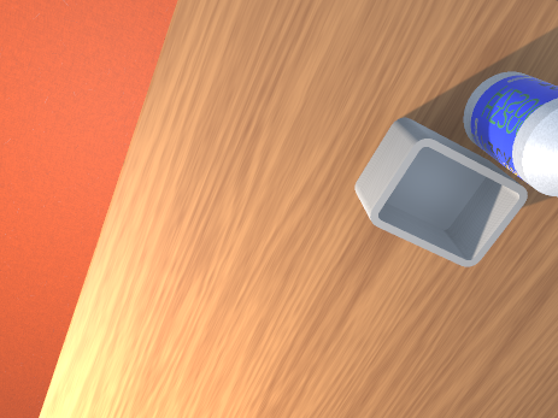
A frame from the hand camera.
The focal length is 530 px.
Prompt: Determine whether the bottle near (551, 136) is located at a distance greater than 0.2 metres from the camera.
Response: Yes.

Prompt: Find the distance between the bin near (438, 193) and the camera.
Response: Approximately 0.46 metres.

Prompt: Check: the surface at (124, 337) nearer than 0.3 metres to camera?
Response: No.

